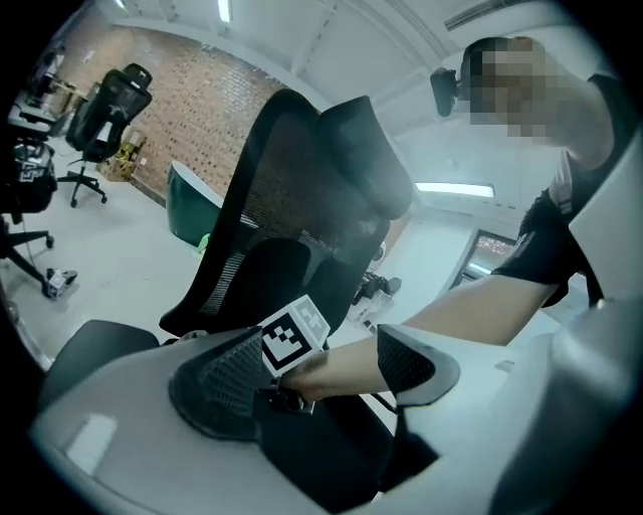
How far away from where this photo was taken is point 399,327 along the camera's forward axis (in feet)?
0.316

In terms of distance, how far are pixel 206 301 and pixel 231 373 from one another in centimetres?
20.9

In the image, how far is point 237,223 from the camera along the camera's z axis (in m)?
0.226

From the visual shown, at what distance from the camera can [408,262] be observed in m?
2.654

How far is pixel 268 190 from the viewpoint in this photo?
24.5 cm

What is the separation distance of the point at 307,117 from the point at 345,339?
2127 millimetres

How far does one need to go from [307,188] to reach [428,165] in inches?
107.33

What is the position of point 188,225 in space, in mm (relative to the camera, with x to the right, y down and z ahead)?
(-1357, -307, 1235)

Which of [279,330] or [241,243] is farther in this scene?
[241,243]

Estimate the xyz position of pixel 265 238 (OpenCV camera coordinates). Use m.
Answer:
(-0.103, -0.031, 0.266)

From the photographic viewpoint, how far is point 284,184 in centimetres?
26.0

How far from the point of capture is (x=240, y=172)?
0.202 m

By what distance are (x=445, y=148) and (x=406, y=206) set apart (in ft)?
7.253

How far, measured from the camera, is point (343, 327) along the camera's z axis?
2.122m

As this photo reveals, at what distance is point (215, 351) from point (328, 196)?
33.1cm

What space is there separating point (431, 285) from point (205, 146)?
3.949 m

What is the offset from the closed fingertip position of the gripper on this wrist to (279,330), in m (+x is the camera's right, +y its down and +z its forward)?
(-0.055, 0.029, 0.044)

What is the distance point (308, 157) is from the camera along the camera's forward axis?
0.267 metres

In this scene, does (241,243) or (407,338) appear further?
(241,243)

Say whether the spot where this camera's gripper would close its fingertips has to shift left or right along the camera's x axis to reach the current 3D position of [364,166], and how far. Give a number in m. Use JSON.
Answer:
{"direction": "right", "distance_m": 0.095}

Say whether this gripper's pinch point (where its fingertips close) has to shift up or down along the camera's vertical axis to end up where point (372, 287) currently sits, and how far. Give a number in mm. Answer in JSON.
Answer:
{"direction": "down", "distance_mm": 439}

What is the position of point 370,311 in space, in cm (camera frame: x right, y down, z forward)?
(81.5, 94.0, 242.8)

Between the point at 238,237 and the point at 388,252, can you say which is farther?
the point at 388,252

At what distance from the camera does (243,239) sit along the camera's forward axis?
0.240 m

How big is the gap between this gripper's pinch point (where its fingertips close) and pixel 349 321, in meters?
2.601

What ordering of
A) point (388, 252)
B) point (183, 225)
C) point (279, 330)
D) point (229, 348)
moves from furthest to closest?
1. point (388, 252)
2. point (183, 225)
3. point (279, 330)
4. point (229, 348)

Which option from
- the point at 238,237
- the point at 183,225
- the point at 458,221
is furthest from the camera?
the point at 458,221
